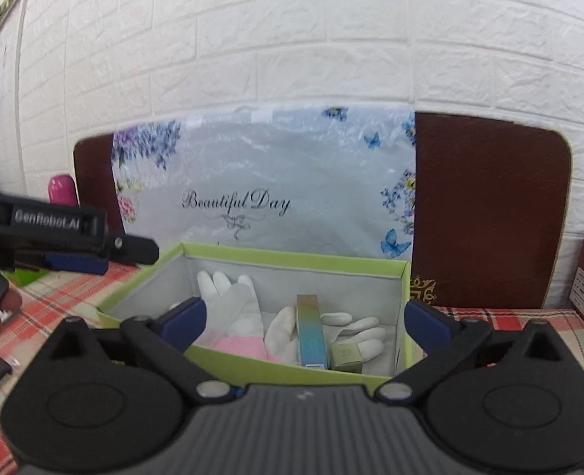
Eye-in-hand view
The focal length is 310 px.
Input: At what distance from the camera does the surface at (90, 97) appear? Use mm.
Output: about 483 millimeters
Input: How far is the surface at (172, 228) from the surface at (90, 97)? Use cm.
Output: about 34.0 centimeters
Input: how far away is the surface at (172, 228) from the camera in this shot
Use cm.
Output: about 47.8 centimeters
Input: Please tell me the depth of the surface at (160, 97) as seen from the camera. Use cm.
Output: about 43.3 centimeters
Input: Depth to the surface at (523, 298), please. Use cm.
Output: about 33.2 centimeters
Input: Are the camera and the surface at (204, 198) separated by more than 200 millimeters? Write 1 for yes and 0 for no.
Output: 1
